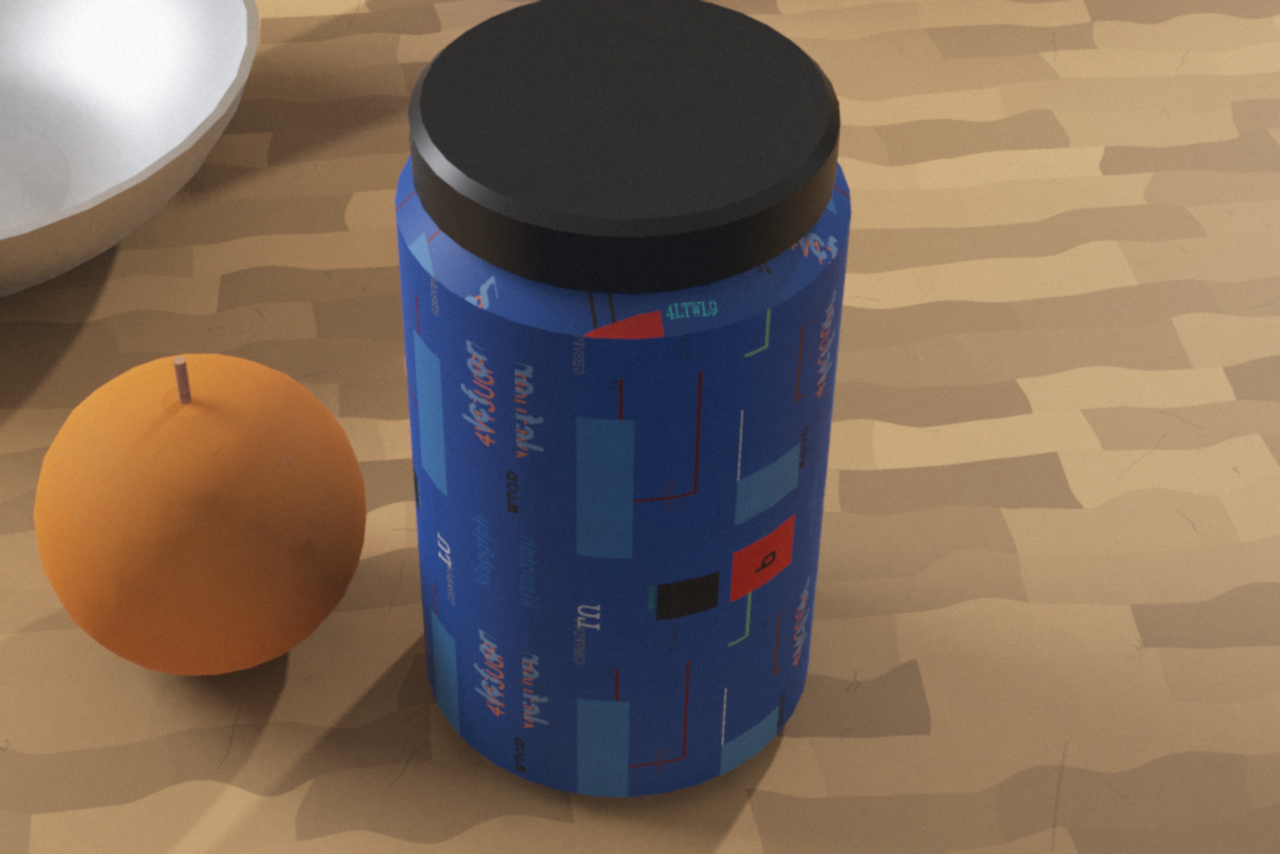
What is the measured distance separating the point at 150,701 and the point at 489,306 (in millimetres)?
143

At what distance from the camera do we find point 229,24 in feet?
1.943

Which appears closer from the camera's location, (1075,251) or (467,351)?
(467,351)

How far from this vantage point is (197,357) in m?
0.463

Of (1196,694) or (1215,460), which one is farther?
(1215,460)

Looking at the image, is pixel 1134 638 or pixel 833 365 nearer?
pixel 833 365

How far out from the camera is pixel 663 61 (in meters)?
0.394

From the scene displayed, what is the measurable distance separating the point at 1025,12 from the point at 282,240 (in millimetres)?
235

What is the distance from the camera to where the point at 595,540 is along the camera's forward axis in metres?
0.399

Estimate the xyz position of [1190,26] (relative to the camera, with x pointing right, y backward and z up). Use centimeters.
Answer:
(16.1, -67.2, 11.7)

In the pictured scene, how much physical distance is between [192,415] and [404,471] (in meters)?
0.086

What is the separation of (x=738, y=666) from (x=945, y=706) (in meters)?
0.062

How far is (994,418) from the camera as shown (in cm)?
54.0

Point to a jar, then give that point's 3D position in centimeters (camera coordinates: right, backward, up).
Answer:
(620, 383), at (-0.3, -37.6, 0.7)

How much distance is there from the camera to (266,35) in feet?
2.166

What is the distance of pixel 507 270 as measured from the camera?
37.1 cm

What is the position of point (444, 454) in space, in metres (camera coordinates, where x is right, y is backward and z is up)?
(-0.035, -0.407, -0.005)

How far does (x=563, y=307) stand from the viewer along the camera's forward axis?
0.370m
